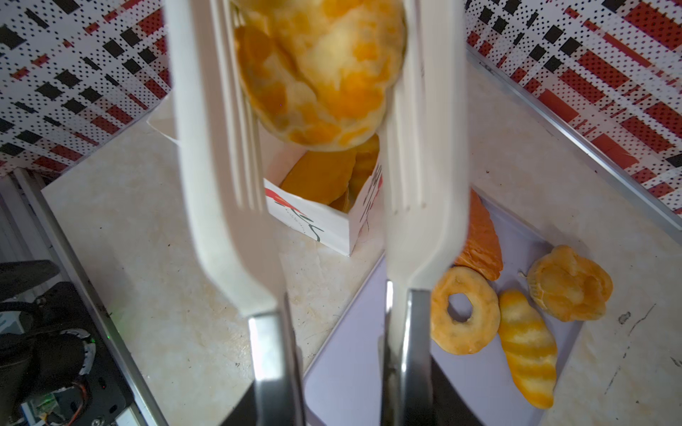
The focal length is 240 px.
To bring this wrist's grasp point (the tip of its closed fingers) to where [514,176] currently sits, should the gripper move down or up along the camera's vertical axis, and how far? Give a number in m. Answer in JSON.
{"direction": "up", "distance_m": 0.098}

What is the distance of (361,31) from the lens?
0.207ft

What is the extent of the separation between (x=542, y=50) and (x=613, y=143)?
0.191 meters

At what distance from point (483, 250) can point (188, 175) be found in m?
0.352

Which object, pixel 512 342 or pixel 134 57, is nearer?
pixel 512 342

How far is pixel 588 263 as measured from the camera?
30.9 centimetres

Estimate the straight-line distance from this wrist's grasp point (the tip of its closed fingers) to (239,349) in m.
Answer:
0.312

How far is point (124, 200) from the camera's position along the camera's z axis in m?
0.388

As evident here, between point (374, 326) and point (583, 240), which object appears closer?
point (374, 326)

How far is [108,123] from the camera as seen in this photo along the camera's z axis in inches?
17.73

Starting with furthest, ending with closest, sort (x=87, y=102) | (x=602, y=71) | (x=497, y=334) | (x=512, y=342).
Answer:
(x=87, y=102), (x=602, y=71), (x=497, y=334), (x=512, y=342)

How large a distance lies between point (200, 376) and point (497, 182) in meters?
0.514

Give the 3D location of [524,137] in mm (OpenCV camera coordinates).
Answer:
(301, -112, 403)

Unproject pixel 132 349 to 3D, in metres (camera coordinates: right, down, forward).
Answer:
(-0.301, 0.187, 0.336)

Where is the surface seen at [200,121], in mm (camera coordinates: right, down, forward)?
(-28, -16, 46)

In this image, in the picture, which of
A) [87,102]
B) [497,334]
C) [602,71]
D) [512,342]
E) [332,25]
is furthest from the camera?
[87,102]

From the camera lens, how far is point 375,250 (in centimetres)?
36.2

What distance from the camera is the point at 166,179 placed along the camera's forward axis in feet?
1.295

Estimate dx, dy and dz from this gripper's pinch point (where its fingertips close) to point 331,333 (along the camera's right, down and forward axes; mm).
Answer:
(-18, 113, 236)

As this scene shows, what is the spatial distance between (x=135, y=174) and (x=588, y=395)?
2.406ft

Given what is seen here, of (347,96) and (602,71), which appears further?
(602,71)

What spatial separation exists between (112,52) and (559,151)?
2.450ft

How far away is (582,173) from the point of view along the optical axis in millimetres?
387

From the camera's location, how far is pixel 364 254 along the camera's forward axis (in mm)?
361

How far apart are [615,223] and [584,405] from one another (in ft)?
0.814

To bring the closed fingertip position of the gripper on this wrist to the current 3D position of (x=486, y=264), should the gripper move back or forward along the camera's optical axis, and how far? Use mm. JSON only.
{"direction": "forward", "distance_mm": 229}

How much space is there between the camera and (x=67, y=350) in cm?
29.6
